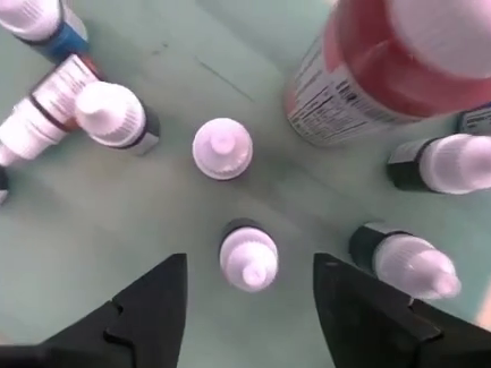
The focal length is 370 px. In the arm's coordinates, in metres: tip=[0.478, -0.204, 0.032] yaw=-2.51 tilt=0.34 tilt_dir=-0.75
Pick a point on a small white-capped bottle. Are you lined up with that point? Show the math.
Small white-capped bottle: pixel (458, 163)
Going straight down, the gripper lands at: (253, 268)
Offset right in the picture ≈ 0.058 m
Offset up in the picture ≈ 0.030 m
Picture right, in the arm's axes = (cos(yaw), sin(yaw)) = (cos(-2.51), sin(-2.51)) = (-0.807, -0.590)
Picture up, in the arm's axes = (-sin(yaw), cos(yaw)) = (0.590, -0.807)
Move = offset right * picture right + offset up * picture up = 0.058 * (-0.807, -0.590) + 0.030 * (0.590, -0.807) = (-0.029, -0.058) m
Goal = tip + move = (0.478, -0.204) + (-0.029, -0.058) = (0.449, -0.262) m
Distance to move = sqrt((-0.029)^2 + (-0.058)^2) = 0.065 m
Lined up (within 0.02 m)? 0.065 >= 0.02, so no
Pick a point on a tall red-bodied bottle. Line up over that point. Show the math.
Tall red-bodied bottle: pixel (413, 60)
Going straight down, the gripper lands at: (253, 268)
Offset right in the picture ≈ 0.025 m
Offset up in the picture ≈ 0.043 m
Picture right, in the arm's axes = (cos(yaw), sin(yaw)) = (cos(-2.51), sin(-2.51)) = (-0.807, -0.590)
Picture up, in the arm's axes = (-sin(yaw), cos(yaw)) = (0.590, -0.807)
Move = offset right * picture right + offset up * picture up = 0.025 * (-0.807, -0.590) + 0.043 * (0.590, -0.807) = (0.005, -0.049) m
Goal = tip + move = (0.478, -0.204) + (0.005, -0.049) = (0.483, -0.253) m
Distance to move = sqrt(0.005^2 + (-0.049)^2) = 0.049 m
Lined up already (within 0.02 m)? 0.049 >= 0.02, so no
